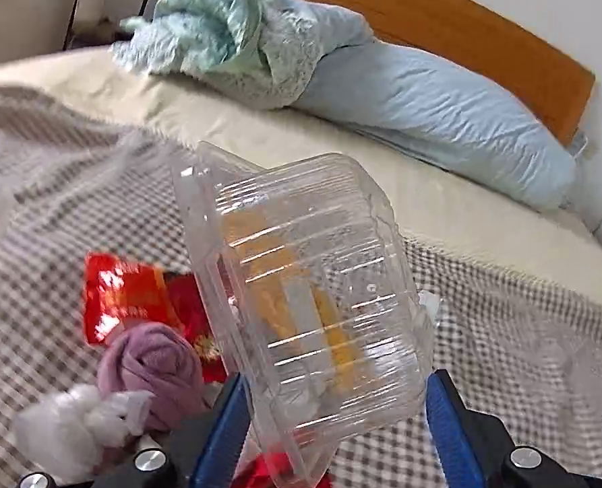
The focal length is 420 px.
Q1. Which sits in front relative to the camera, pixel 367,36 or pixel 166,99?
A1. pixel 166,99

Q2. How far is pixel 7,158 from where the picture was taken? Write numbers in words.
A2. forty-four centimetres

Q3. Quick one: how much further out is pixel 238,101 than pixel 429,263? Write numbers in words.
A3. forty-two centimetres

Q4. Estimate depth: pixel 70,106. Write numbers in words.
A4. sixty-seven centimetres

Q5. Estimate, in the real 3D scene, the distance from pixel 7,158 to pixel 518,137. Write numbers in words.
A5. one hundred sixteen centimetres

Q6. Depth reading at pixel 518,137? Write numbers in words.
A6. one hundred two centimetres

